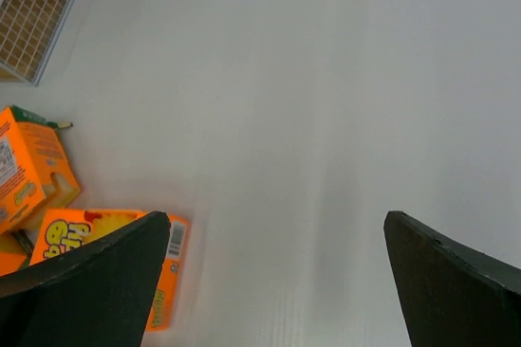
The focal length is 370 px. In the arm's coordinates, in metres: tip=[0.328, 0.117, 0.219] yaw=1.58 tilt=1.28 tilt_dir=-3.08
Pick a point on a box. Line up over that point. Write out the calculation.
Box: at (27, 178)
Spot straight below the gripper: (321, 278)
Gap right in the image ≈ -0.283 m
Gap up in the image ≈ 0.096 m
Image right, in the arm's axes = (cos(yaw), sin(yaw)) = (cos(1.58), sin(1.58)) = (-0.009, 1.000)
Image up, in the arm's axes = (-sin(yaw), cos(yaw)) = (-1.000, -0.009)
Move = gap right · image right + gap up · image up = -0.283 · (-0.009, 1.000) + 0.096 · (-1.000, -0.009) = (-0.093, -0.284) m
Goal = tip + move = (0.328, 0.117) + (-0.093, -0.284) = (0.235, -0.167) m
Distance to move = √((-0.093)² + (-0.284)²) = 0.299 m
Lined up before the move (within 0.02 m)? 0.299 ≥ 0.02, so no
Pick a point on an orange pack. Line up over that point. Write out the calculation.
Orange pack: at (67, 228)
Spot straight below the gripper: (321, 278)
Gap right in the image ≈ -0.236 m
Gap up in the image ≈ 0.045 m
Image right, in the arm's axes = (cos(yaw), sin(yaw)) = (cos(1.58), sin(1.58)) = (-0.009, 1.000)
Image up, in the arm's axes = (-sin(yaw), cos(yaw)) = (-1.000, -0.009)
Move = gap right · image right + gap up · image up = -0.236 · (-0.009, 1.000) + 0.045 · (-1.000, -0.009) = (-0.043, -0.236) m
Goal = tip + move = (0.328, 0.117) + (-0.043, -0.236) = (0.285, -0.119) m
Distance to move = √((-0.043)² + (-0.236)²) = 0.240 m
Lined up before the move (within 0.02 m)? 0.240 ≥ 0.02, so no
